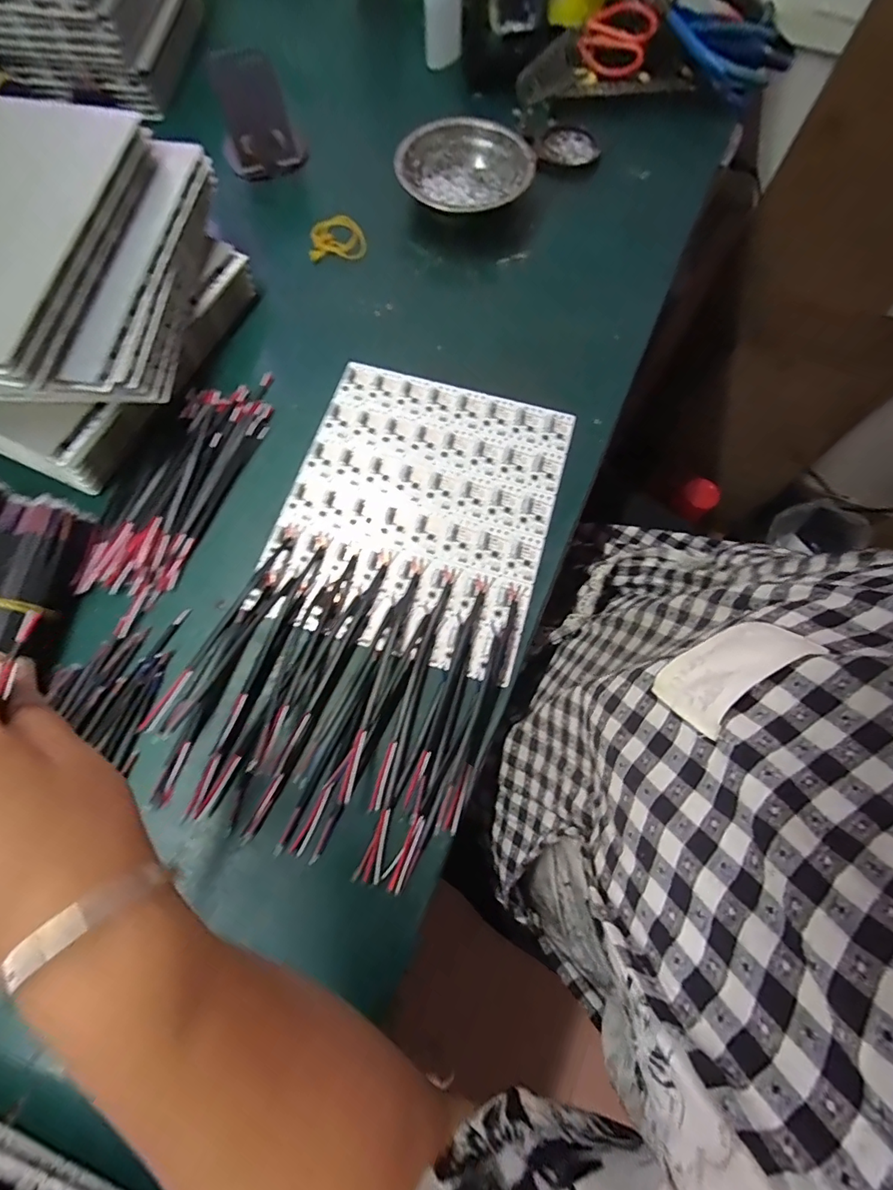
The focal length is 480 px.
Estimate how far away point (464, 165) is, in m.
0.445
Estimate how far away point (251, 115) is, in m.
0.434
